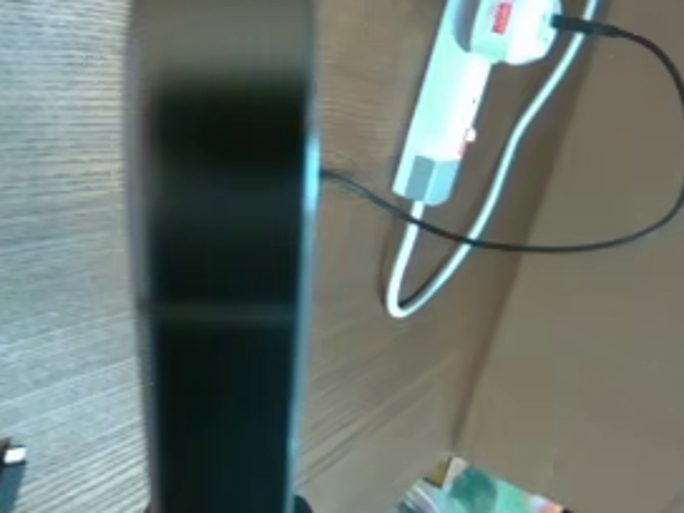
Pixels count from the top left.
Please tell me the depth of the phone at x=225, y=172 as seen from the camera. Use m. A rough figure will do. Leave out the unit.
0.05
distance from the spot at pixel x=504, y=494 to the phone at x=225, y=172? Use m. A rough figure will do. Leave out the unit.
2.69
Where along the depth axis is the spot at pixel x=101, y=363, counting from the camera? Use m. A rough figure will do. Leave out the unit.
0.34
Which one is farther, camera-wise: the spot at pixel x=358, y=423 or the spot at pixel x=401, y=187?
spot at pixel x=358, y=423
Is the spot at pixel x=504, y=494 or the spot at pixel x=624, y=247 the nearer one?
spot at pixel x=624, y=247
